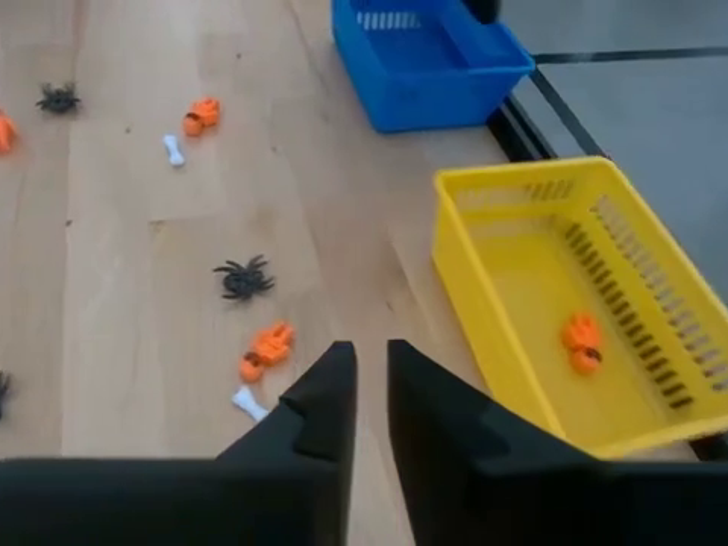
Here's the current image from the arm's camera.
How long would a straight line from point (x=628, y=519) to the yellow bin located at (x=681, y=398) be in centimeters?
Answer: around 26.6 centimeters
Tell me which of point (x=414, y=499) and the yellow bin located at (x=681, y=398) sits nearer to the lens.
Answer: point (x=414, y=499)
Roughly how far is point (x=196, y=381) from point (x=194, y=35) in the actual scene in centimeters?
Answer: around 30.0 centimeters
